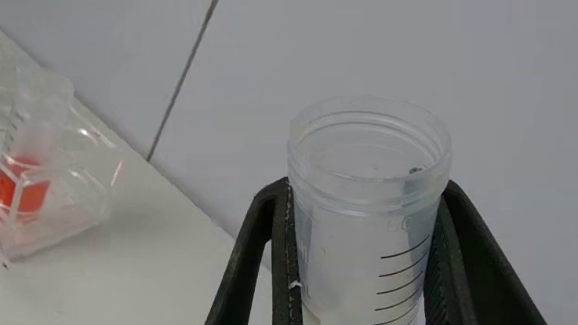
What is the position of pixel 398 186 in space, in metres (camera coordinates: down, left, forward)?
(0.007, -0.030, 0.136)

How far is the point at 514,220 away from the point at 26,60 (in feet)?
1.594

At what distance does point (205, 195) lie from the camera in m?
0.491

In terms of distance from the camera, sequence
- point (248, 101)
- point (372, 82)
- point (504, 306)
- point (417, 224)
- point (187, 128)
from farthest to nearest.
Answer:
point (187, 128) > point (248, 101) > point (372, 82) > point (417, 224) > point (504, 306)

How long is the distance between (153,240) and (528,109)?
0.301 m

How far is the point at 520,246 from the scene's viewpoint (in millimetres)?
360

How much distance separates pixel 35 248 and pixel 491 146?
0.327 m

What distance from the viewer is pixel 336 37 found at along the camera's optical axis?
391mm

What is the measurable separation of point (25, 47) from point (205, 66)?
228mm

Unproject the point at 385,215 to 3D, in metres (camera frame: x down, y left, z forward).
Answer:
(0.015, -0.027, 0.141)

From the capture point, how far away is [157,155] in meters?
0.506

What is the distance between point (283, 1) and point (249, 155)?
0.131m

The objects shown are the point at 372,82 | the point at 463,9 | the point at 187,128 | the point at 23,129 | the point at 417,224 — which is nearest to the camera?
the point at 417,224

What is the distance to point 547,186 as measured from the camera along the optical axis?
342 mm

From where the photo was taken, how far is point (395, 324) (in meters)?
0.165

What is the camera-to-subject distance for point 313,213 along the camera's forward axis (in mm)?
149

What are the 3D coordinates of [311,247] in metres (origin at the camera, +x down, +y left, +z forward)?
(0.026, -0.007, 0.154)

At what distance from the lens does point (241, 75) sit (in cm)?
43.9

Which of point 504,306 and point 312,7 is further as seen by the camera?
point 312,7

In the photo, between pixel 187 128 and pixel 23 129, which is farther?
pixel 187 128

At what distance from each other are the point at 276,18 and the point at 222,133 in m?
0.113

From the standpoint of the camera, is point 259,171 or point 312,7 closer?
point 312,7

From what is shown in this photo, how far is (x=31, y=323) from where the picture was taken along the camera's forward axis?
31.5 centimetres
